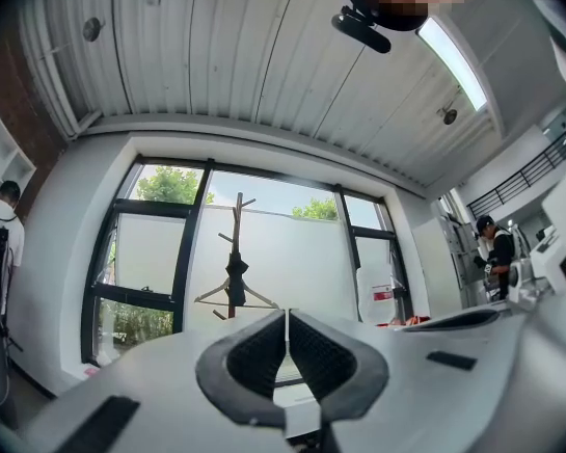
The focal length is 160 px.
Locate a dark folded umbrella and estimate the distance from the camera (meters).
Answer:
(237,272), 0.651 meters

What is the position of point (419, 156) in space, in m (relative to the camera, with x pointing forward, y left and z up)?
(1.788, -2.024, 1.062)

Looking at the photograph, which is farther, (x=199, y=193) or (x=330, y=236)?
(x=330, y=236)

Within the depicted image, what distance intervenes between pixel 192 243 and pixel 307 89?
175.3 cm

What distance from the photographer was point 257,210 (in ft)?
5.26

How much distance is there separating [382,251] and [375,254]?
0.16 meters

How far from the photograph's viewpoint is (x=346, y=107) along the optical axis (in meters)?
1.35

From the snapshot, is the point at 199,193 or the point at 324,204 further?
the point at 324,204

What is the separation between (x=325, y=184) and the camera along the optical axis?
6.653 ft

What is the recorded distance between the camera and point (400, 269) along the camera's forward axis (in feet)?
5.96

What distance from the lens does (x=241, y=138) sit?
4.948 feet

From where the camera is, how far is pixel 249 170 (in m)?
1.75

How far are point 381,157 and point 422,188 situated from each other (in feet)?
4.36

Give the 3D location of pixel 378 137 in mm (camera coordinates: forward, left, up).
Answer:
(1637, -1192, 1122)

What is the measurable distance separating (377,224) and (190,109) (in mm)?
2814

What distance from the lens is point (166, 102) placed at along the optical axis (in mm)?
1168

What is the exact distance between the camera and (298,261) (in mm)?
1482

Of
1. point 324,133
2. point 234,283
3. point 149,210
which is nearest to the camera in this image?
point 234,283
